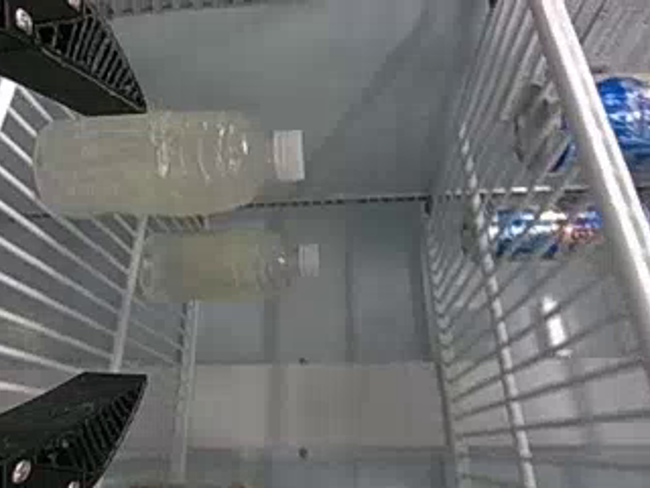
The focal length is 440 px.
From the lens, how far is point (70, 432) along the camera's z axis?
12.3cm

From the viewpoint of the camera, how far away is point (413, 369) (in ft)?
1.553

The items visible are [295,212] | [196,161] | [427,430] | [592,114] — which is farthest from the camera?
[295,212]

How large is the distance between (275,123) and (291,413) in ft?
0.974

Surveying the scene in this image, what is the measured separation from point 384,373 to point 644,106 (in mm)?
339

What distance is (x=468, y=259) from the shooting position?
37.3 centimetres

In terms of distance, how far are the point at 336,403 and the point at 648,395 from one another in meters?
0.312

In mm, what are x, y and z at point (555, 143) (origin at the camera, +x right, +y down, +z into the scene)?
(116, -51, 226)

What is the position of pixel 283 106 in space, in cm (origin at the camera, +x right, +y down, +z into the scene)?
(-3.7, -12.2, 39.2)

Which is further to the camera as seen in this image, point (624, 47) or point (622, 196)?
point (624, 47)

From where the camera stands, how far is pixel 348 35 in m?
0.325

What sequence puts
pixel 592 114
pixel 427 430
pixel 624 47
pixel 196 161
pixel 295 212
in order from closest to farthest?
1. pixel 592 114
2. pixel 196 161
3. pixel 624 47
4. pixel 427 430
5. pixel 295 212

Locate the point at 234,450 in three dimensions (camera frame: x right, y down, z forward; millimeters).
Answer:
(-95, 216, 458)

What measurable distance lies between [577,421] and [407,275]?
33.3 cm

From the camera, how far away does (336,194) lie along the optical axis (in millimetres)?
525

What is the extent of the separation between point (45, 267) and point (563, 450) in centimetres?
48.0

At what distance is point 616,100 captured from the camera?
0.733ft

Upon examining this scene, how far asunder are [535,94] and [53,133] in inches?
10.49

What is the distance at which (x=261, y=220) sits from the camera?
56.1cm

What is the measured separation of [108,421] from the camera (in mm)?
143

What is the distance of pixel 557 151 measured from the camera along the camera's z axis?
0.211 meters

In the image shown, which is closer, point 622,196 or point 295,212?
point 622,196
